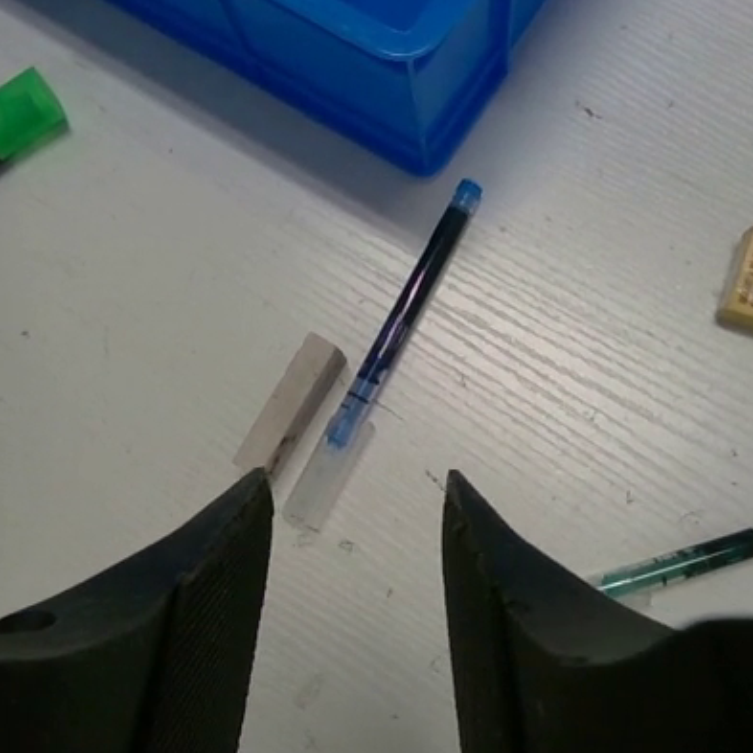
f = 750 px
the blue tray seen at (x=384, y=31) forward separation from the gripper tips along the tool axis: 13.2 cm.
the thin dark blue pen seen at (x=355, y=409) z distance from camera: 27.2 cm.
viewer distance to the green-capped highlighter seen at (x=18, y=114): 30.4 cm.
